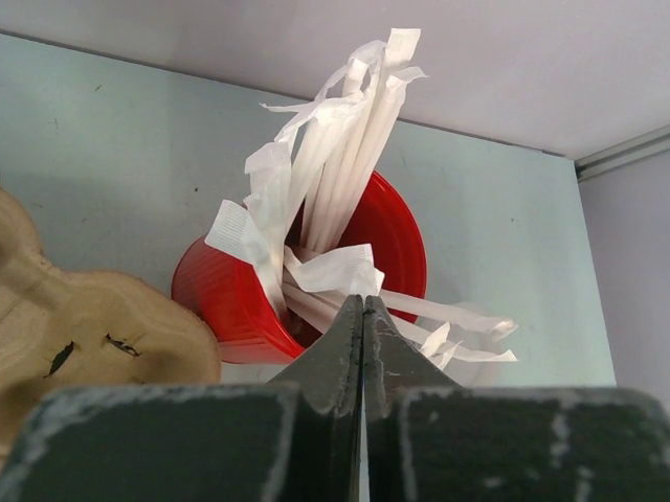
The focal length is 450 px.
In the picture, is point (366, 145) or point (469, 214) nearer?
point (366, 145)

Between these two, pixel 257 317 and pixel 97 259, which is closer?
pixel 257 317

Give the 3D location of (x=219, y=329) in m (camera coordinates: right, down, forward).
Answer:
(-0.065, 0.045, 0.262)

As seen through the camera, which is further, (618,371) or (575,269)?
(618,371)

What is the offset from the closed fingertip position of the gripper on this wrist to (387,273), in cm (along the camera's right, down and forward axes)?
(2.2, -0.5, 11.6)

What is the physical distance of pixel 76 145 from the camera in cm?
31.5

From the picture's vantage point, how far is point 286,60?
36.5cm

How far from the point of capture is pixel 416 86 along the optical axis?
16.70 inches

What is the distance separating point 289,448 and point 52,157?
336mm

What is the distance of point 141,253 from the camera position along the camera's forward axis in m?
0.322

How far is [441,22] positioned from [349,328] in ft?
0.998

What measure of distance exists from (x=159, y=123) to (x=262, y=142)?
81 millimetres

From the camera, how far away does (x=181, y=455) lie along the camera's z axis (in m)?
0.032

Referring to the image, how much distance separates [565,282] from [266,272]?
1.722ft

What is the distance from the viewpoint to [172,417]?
0.109 feet

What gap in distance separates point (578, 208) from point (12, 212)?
2.161ft

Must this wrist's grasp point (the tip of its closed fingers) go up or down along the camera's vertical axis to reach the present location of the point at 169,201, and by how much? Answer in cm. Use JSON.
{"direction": "up", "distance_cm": 5.5}

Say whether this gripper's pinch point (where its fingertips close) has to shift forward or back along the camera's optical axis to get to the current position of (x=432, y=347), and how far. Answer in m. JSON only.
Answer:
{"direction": "forward", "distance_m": 0.034}

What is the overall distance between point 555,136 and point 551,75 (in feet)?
0.595

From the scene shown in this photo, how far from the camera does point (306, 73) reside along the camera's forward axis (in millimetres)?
385

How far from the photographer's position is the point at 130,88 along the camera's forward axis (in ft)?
1.117

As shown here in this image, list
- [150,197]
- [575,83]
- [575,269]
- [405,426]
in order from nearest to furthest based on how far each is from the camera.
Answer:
[405,426] < [150,197] < [575,83] < [575,269]

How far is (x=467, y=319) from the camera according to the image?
0.701 feet

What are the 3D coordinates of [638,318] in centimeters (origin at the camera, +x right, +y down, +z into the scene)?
(45.0, 10.0, 63.1)

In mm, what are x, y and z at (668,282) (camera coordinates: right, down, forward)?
(472, 45, 597)

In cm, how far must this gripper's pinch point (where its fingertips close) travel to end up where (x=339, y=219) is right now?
11.4

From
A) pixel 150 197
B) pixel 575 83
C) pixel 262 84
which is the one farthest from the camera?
pixel 575 83
